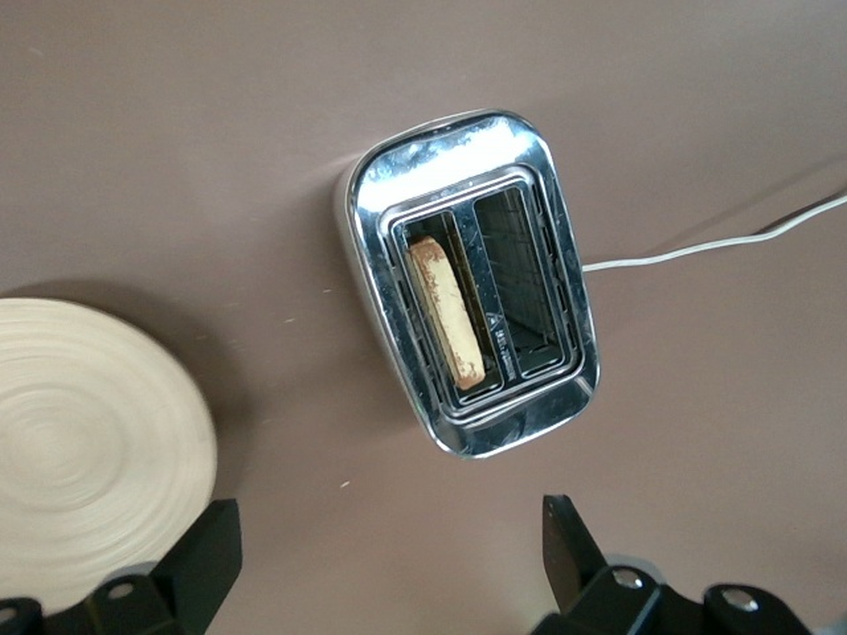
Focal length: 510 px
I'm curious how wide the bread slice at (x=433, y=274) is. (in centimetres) 2.4 cm
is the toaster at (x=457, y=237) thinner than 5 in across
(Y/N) N
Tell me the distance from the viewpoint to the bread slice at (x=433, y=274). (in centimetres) 35.2 cm
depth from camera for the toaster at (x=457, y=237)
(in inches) 14.1 in
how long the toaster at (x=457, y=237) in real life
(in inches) 9.6 in
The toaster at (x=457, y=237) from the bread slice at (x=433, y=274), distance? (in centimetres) 3.2 cm
